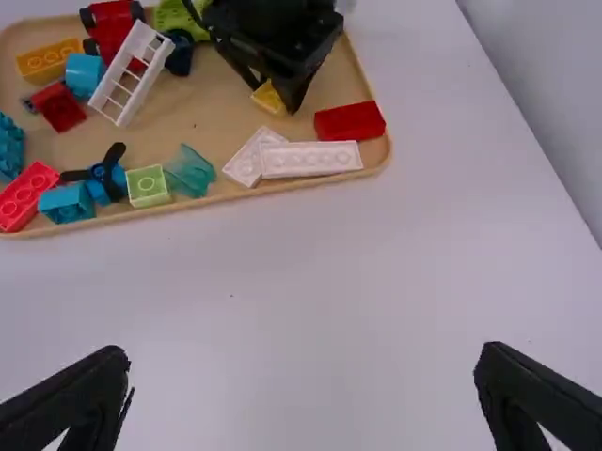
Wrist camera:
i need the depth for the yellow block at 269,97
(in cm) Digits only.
37.0
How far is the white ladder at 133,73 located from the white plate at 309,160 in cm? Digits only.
20.0
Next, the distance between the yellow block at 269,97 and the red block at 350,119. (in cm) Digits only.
8.5
